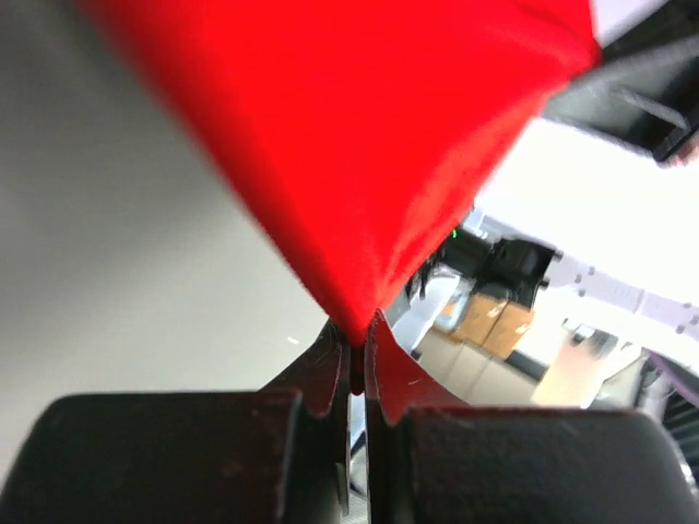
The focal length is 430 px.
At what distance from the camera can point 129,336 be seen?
156 millimetres

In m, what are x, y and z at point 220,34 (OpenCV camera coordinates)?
(-0.034, -0.057, 0.106)

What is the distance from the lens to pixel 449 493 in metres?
0.029

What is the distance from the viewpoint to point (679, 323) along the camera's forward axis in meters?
0.459

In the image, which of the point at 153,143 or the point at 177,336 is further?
the point at 177,336

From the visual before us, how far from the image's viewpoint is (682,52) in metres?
0.201

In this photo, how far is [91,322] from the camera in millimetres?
137

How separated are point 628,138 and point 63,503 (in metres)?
0.284

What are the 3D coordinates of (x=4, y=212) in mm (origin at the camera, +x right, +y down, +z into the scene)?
(-81, -12, 98)

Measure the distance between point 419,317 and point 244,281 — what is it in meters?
0.654

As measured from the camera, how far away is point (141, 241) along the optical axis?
0.454 ft

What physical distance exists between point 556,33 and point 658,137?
0.099 metres

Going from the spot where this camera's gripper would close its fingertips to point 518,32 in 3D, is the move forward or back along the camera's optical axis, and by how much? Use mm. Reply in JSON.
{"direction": "forward", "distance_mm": 24}

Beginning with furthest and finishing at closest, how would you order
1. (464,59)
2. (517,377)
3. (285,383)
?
(517,377) > (464,59) > (285,383)

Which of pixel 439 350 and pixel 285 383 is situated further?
pixel 439 350

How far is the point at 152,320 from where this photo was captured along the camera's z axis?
16.2 cm

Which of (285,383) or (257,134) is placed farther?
(257,134)

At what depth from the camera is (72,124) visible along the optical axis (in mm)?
101

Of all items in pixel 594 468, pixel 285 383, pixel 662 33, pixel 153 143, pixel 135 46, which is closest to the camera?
pixel 594 468

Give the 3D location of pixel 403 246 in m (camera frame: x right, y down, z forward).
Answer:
(0.016, -0.005, 0.139)

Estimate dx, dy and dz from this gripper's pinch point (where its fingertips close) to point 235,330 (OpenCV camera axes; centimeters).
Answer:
(-6.4, 1.7, 7.6)

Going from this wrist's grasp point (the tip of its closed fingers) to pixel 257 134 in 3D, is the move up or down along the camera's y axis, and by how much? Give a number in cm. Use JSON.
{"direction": "up", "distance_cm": 5.4}

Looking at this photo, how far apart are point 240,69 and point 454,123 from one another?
0.081m

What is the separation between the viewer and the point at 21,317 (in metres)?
0.114

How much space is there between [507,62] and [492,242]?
17.40 inches

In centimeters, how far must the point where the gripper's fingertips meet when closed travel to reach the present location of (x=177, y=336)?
8.5

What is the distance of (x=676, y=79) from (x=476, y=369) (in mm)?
3825
